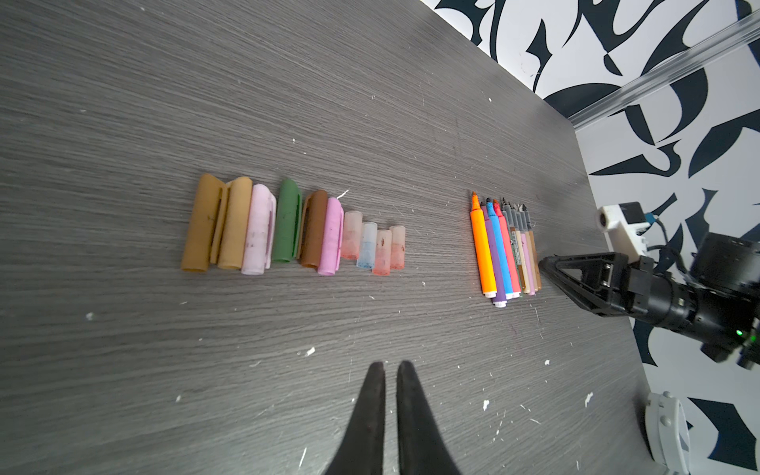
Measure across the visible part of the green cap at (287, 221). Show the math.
Real span ≈ 5.8 cm
Edge pixels: (283, 261), (292, 180)
Span in the image = √((292 − 283)² + (261 − 180)²) = 81 px
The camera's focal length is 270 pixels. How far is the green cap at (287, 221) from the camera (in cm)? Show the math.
Distance from the camera = focal length × real span / span in the image = 270 × 5.8 / 81 = 19.3 cm
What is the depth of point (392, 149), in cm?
28.9
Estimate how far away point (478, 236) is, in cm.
32.4
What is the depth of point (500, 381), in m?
0.292
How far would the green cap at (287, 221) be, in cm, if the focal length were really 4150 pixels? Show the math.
Distance from the camera = focal length × real span / span in the image = 4150 × 5.8 / 81 = 297.2 cm
